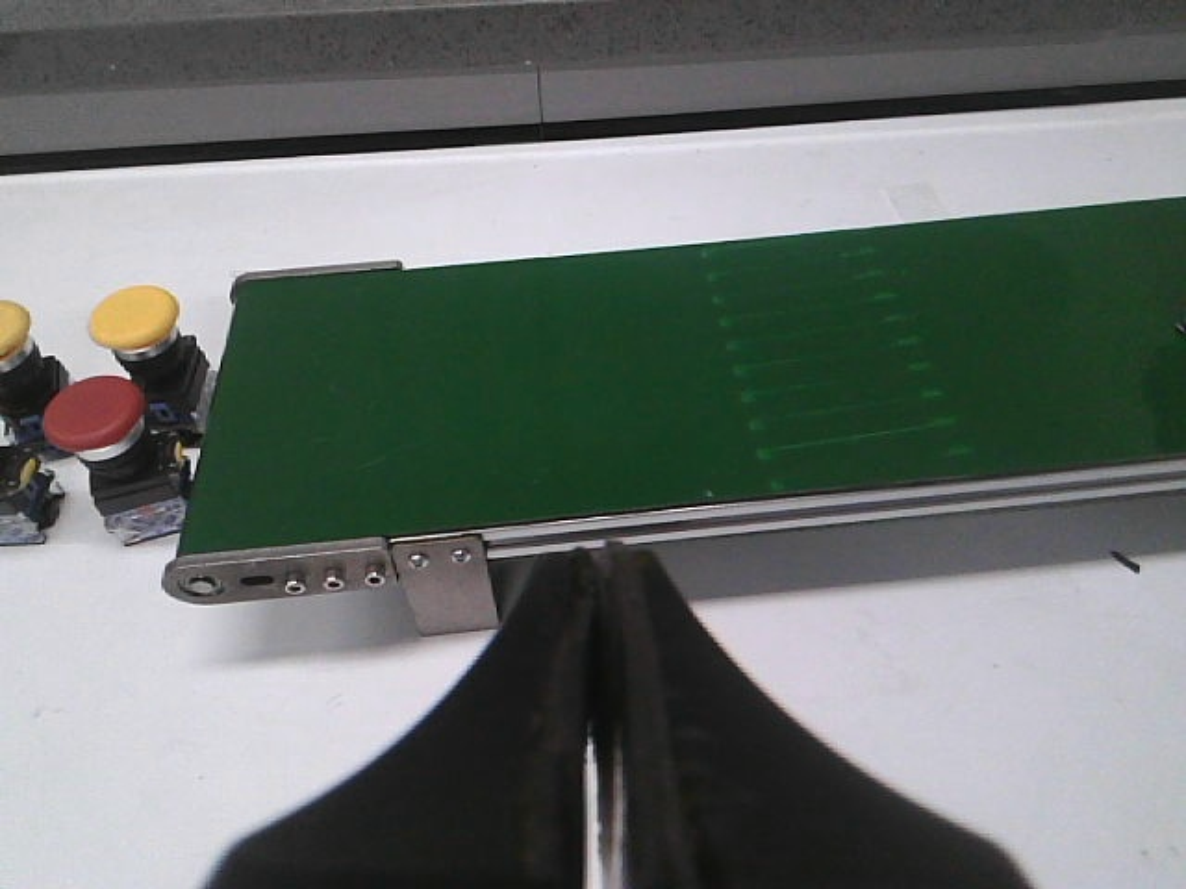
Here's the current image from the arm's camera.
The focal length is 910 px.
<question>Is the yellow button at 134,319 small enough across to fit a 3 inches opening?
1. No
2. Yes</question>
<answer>2</answer>
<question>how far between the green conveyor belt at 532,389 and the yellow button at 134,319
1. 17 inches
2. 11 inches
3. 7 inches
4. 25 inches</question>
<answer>3</answer>
